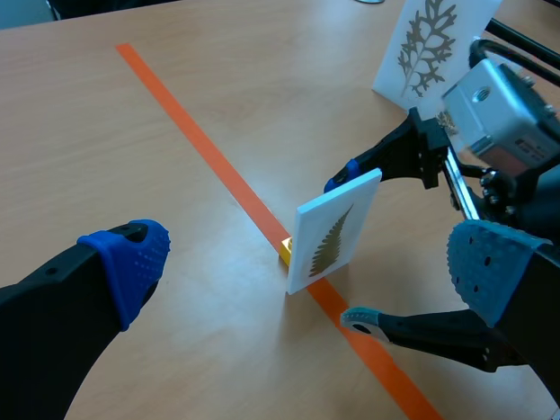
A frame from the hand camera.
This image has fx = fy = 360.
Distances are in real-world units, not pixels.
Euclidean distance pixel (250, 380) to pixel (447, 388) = 5.5 inches
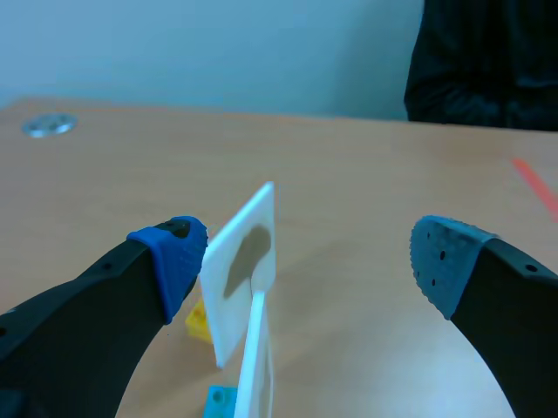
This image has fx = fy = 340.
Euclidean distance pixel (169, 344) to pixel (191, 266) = 6.7 inches
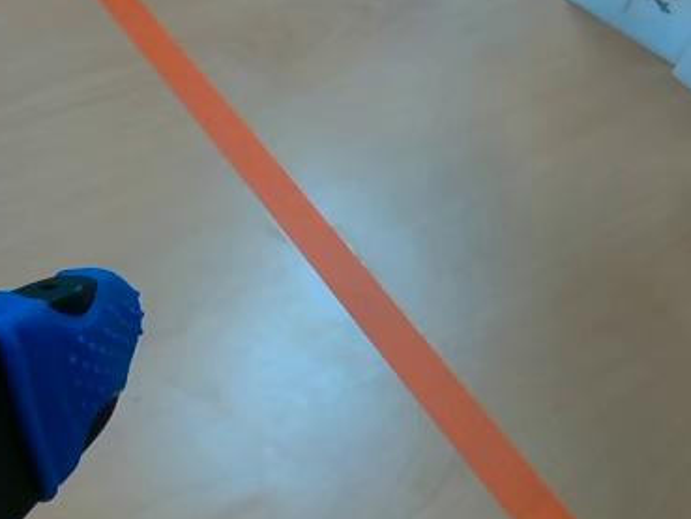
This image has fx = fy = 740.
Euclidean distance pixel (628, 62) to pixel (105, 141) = 11.0 inches
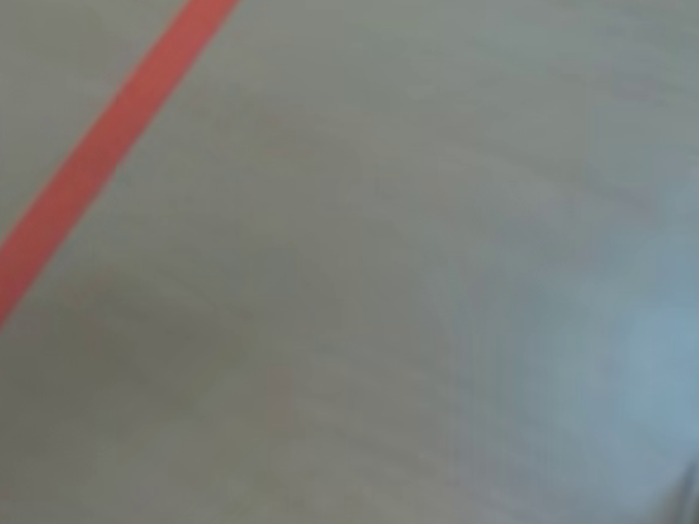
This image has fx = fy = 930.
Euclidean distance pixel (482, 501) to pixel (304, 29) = 7.8 inches
